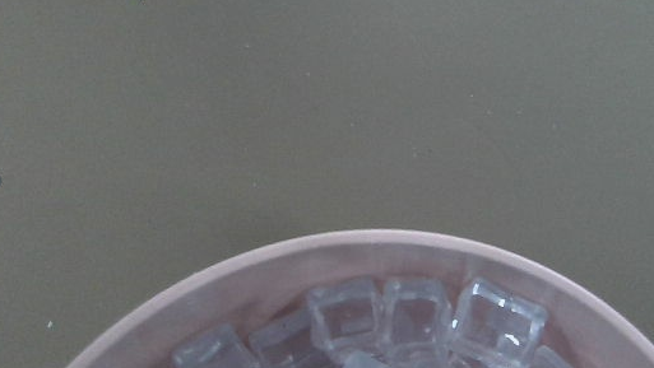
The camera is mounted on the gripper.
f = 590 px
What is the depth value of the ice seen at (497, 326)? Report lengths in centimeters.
~18.1 centimeters
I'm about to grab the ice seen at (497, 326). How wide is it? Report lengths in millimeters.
~26 millimeters
